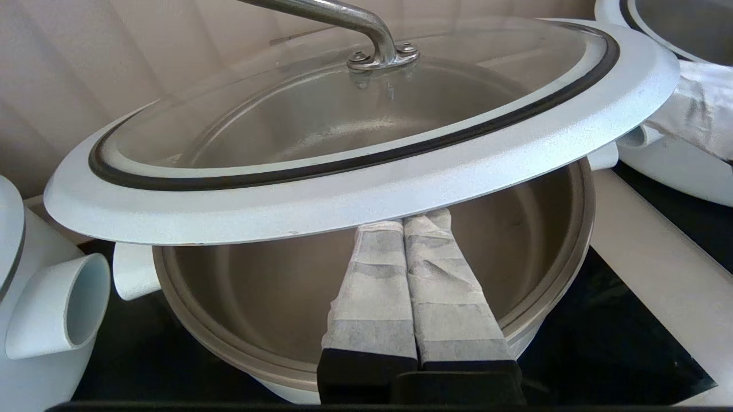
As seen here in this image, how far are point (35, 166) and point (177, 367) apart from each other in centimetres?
33.6

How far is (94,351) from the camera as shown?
33.0cm

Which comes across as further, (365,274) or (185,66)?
(185,66)

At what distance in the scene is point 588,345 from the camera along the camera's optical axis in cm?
29.5

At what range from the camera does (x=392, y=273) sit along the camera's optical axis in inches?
3.64

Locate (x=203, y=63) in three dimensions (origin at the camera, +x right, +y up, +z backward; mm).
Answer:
(-193, 174, -436)

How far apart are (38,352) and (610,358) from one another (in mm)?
420

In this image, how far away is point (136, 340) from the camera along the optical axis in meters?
0.334

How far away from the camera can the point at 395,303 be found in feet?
0.278

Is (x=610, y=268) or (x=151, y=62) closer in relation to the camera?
(x=610, y=268)

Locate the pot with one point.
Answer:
[283, 305]

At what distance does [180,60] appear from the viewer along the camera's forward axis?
1.398 ft

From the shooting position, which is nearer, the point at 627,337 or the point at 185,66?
the point at 627,337

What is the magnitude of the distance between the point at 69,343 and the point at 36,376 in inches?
2.08

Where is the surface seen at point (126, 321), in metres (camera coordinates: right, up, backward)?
(-0.225, -0.104, -0.346)

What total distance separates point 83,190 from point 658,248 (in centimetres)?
42.8

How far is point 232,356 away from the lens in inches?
7.99

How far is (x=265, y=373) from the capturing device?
0.633ft
